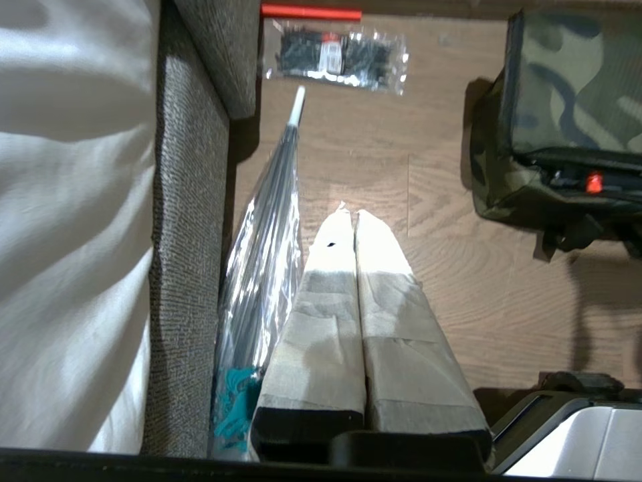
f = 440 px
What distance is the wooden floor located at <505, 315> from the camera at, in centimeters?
I'd say 63.7 cm.
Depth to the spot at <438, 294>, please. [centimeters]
Somewhere near 64.3 cm.
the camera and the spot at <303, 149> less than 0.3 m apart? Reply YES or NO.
NO
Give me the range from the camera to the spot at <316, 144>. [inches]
It's about 26.8 in away.
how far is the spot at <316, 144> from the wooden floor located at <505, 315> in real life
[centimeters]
38.2 cm or so.
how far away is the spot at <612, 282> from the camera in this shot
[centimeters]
Somewhere near 64.7 cm.
